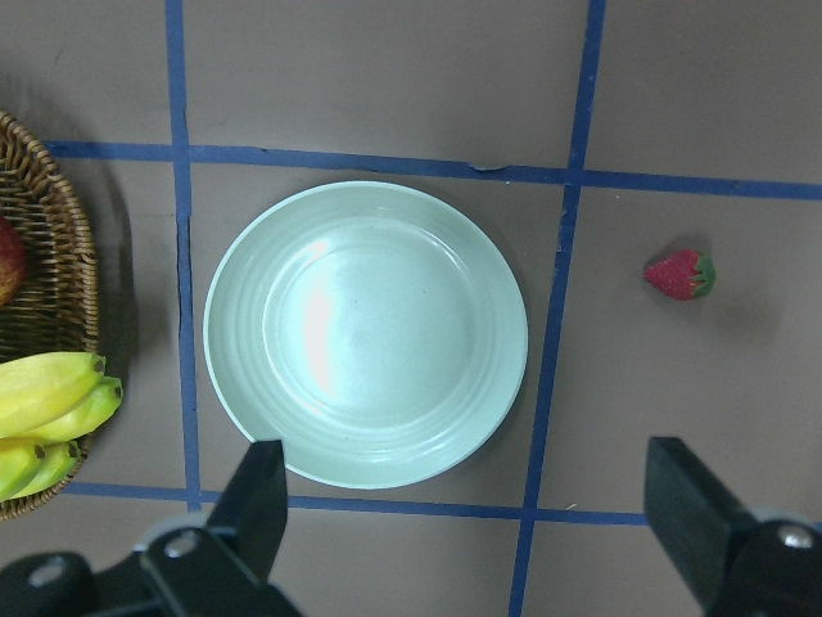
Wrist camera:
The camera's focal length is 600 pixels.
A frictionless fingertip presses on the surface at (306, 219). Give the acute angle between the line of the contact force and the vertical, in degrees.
26
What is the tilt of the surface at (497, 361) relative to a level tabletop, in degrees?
24
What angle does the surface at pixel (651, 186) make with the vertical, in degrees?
90
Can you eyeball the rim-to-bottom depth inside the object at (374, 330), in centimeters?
1.8
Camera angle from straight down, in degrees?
16
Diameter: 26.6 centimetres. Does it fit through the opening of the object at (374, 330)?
no
